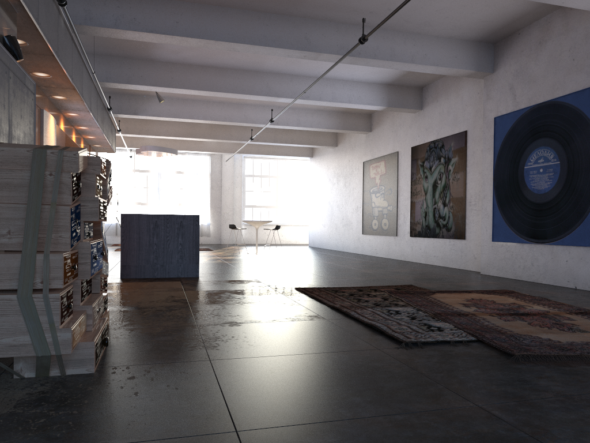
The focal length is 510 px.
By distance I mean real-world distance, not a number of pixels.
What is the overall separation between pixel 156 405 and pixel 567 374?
219 cm

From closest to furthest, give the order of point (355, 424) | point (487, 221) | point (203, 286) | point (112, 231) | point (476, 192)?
1. point (355, 424)
2. point (203, 286)
3. point (487, 221)
4. point (476, 192)
5. point (112, 231)

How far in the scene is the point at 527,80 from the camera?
7.94 metres

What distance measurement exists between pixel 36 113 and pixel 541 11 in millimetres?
7310

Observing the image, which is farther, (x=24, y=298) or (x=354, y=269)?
(x=354, y=269)

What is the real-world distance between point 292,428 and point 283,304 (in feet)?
10.5

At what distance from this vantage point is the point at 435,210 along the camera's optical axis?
1096cm

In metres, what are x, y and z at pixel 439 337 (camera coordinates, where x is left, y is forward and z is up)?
(-0.88, 3.66, -0.75)

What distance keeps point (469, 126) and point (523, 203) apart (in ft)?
7.91

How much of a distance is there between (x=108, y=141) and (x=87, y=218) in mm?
9433

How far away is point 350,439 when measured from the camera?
195 cm

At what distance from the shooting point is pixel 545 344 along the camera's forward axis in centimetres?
349

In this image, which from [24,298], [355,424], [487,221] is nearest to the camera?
[355,424]

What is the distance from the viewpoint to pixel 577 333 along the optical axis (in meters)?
3.85

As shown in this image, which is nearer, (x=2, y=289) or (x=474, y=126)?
(x=2, y=289)

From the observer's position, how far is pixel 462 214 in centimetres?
1000

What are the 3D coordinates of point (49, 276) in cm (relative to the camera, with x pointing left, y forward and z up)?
(135, 257, -22)

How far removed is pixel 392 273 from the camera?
887 centimetres

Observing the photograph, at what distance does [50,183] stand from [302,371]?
1722 millimetres

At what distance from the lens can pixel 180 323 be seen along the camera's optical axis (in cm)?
420

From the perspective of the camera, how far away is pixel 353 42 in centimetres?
799

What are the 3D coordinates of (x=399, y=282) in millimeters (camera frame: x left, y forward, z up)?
(-1206, 7422, -730)
